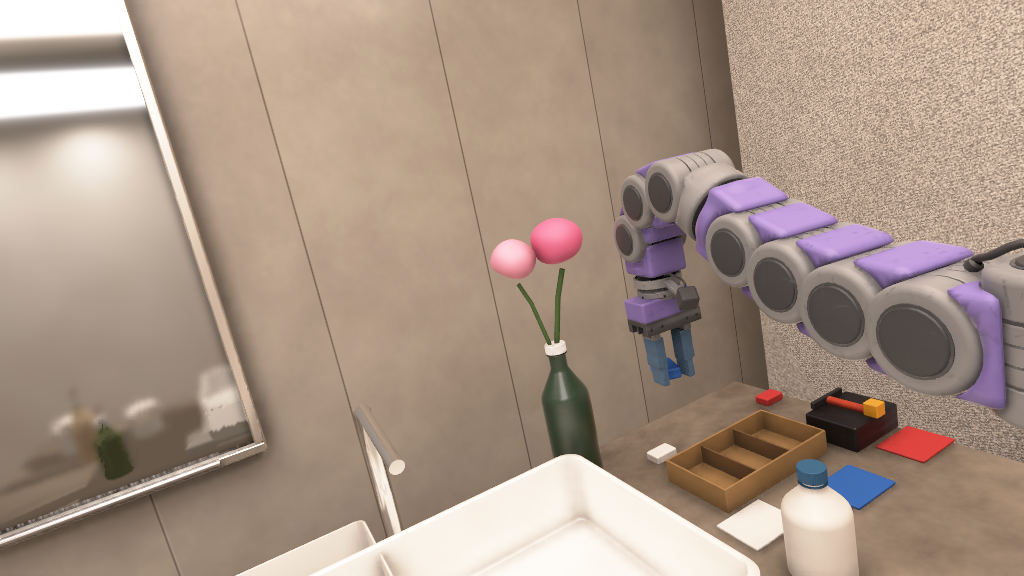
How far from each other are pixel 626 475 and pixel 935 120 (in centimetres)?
99.9

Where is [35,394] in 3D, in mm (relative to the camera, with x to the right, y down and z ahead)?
(-922, 206, 1097)

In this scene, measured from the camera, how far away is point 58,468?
1123 millimetres

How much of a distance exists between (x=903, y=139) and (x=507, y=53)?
0.98 m

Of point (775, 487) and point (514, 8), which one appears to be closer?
point (775, 487)

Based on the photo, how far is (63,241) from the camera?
3.599ft

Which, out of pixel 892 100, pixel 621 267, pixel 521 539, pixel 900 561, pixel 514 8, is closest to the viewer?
pixel 900 561

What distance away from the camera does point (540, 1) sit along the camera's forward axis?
156.9 cm

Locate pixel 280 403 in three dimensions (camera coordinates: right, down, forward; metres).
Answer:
(-0.549, 0.274, 1.343)

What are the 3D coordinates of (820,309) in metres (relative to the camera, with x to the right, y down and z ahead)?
(0.264, 0.018, 0.484)

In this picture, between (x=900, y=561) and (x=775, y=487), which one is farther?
(x=775, y=487)

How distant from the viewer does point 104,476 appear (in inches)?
45.66

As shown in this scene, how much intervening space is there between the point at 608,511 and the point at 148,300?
1.00 metres

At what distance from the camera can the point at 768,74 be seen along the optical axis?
4.977 ft

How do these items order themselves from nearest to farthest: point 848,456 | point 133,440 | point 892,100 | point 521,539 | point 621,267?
1. point 521,539
2. point 848,456
3. point 133,440
4. point 892,100
5. point 621,267

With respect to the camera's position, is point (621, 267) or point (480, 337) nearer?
point (480, 337)

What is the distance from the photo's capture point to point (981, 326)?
1.209 ft

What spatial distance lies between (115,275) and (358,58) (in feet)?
2.34

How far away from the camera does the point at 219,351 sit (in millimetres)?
1238

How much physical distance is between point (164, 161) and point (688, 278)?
1523 mm

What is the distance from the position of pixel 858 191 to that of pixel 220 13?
153.1 centimetres

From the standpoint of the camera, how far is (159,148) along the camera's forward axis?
115.6 cm

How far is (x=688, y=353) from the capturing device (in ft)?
2.76
